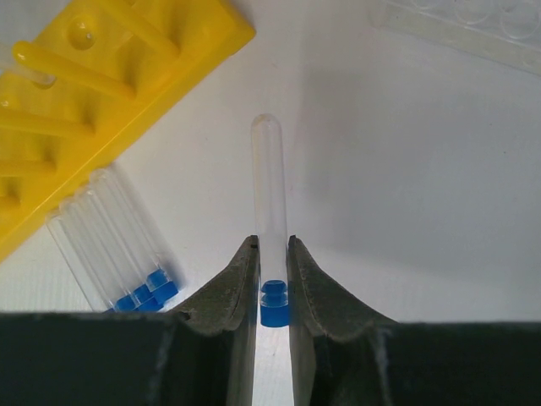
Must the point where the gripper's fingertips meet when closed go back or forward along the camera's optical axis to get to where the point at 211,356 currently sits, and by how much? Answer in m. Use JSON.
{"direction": "back", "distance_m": 0.104}

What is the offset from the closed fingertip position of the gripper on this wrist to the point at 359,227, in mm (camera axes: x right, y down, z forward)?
(45, -4, 39)

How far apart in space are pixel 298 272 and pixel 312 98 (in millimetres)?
113

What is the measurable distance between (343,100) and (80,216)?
0.166 m

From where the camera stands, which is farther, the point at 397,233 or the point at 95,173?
the point at 95,173

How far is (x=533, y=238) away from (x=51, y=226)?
26.5 cm

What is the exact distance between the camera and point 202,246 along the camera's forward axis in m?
0.205

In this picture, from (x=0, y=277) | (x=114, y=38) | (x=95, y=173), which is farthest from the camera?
(x=0, y=277)

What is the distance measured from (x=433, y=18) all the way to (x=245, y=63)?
3.74 inches

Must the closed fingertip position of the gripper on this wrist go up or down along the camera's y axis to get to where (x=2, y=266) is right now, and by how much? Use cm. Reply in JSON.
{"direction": "down", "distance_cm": 2.3}

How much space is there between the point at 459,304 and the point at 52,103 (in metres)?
0.242

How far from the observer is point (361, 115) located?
18.4cm

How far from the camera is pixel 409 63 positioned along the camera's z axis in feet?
0.582

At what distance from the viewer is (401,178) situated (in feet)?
0.598

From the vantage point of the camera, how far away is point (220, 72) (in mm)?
196

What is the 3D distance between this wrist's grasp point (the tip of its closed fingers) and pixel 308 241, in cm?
4.8

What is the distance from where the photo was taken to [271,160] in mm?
193

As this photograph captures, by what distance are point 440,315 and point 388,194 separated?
0.220 feet

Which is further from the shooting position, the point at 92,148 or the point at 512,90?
the point at 92,148

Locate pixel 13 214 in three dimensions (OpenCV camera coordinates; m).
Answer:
(-0.150, 0.007, 0.214)

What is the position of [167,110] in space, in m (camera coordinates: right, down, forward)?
(-0.057, -0.051, 0.203)

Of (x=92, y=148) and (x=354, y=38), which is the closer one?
(x=354, y=38)

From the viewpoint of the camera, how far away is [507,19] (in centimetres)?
16.5

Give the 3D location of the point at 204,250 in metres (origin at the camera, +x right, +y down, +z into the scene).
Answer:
(-0.037, 0.027, 0.205)

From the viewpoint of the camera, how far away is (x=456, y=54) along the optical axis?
0.173m

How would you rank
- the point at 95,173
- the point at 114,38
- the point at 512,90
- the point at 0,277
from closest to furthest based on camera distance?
the point at 512,90, the point at 114,38, the point at 95,173, the point at 0,277

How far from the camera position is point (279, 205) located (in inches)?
7.66
